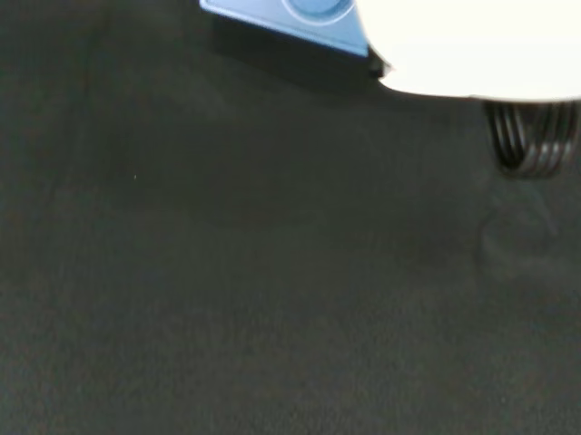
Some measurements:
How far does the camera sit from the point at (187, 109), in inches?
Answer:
The point at (187, 109) sits about 12.3 in away.
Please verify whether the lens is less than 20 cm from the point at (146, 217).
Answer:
no
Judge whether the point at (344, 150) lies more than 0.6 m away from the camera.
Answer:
no
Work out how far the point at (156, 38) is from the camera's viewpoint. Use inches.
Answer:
It's roughly 12.3 in from the lens.
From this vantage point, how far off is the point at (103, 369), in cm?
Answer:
31.1 cm, roughly.
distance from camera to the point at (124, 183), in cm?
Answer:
Estimated at 31.2 cm.
